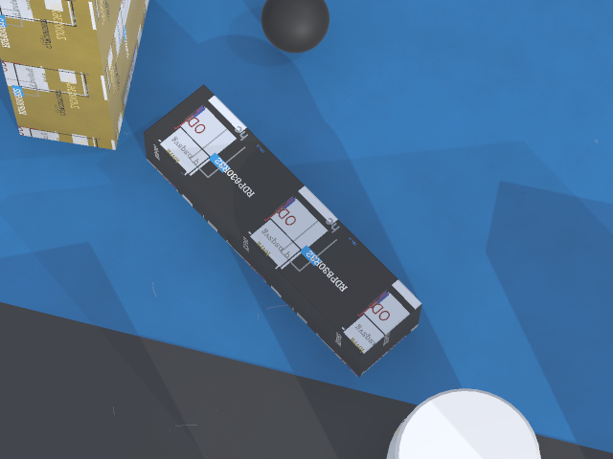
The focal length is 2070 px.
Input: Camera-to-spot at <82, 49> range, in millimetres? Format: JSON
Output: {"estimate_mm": 1078}
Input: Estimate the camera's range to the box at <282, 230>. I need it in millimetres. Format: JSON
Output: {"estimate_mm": 1132}
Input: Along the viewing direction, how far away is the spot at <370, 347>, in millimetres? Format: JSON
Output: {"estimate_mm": 1107}
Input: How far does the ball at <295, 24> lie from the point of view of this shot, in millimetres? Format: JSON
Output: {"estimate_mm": 1183}
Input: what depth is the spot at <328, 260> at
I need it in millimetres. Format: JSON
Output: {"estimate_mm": 1125}
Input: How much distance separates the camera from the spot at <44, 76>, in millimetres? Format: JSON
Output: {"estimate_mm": 1115}
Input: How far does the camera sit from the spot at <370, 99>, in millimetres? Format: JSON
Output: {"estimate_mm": 1205}
